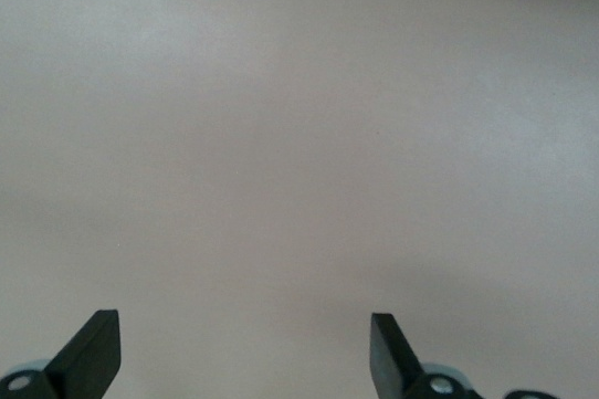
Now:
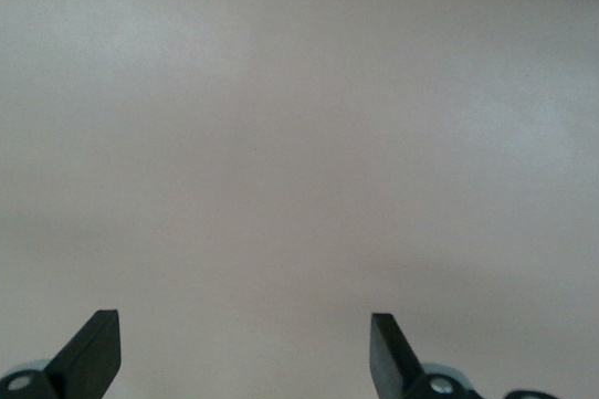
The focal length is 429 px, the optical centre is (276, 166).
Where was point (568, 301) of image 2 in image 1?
[580, 320]
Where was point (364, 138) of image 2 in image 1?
[387, 146]
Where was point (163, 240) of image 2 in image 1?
[179, 236]
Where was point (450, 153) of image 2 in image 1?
[472, 166]
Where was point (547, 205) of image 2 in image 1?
[565, 223]
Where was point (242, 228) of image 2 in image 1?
[259, 229]
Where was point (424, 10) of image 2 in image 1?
[455, 22]
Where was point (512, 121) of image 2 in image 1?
[535, 137]
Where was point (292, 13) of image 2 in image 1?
[323, 17]
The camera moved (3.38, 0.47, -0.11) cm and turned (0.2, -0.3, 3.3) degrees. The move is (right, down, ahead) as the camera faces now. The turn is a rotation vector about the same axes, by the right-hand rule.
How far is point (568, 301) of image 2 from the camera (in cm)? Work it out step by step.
Same point in image 1: (580, 320)
Lens distortion: small
Corrected for the turn = (580, 320) rotated by (-0.2, 0.3, -3.3) degrees = (592, 304)
Shift in x = 592 - 568 = 24 px
Pixels from centre = 592 - 276 = 316 px
Depth = (focal length * move right - pixels from centre * move ahead) / shift = (429 * 3.38 - 316 * (-0.11)) / 24 = (1450.02 - (-34.76)) / 24 = 1484.78 / 24 = 61.9 cm
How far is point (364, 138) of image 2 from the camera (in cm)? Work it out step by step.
Same point in image 1: (387, 146)
Lens distortion: small
Corrected for the turn = (387, 146) rotated by (-0.2, 0.3, -3.3) degrees = (388, 141)
Shift in x = 388 - 364 = 24 px
Pixels from centre = 388 - 276 = 112 px
Depth = (focal length * move right - pixels from centre * move ahead) / shift = (429 * 3.38 - 112 * (-0.11)) / 24 = (1450.02 - (-12.32)) / 24 = 1462.34 / 24 = 60.9 cm
